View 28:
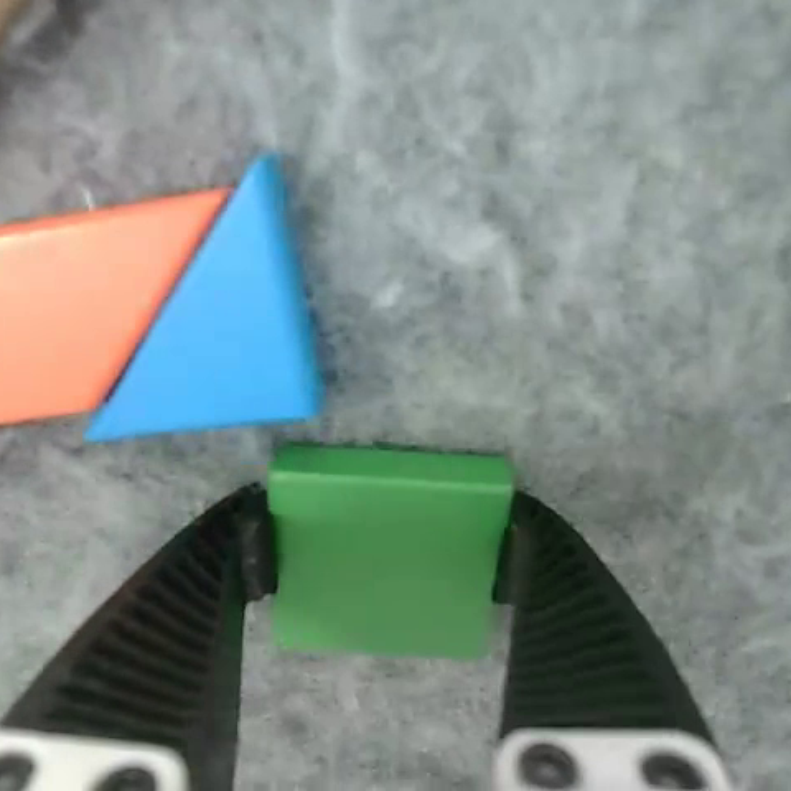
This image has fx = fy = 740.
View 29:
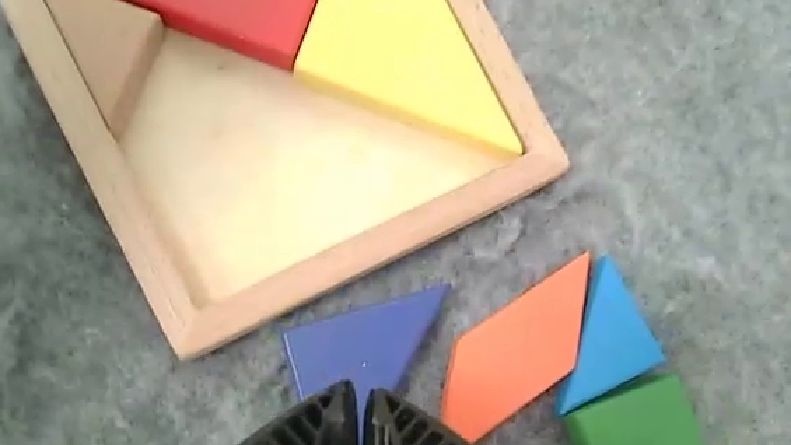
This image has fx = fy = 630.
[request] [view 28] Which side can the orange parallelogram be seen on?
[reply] Left.
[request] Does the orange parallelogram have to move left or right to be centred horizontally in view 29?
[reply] Left.
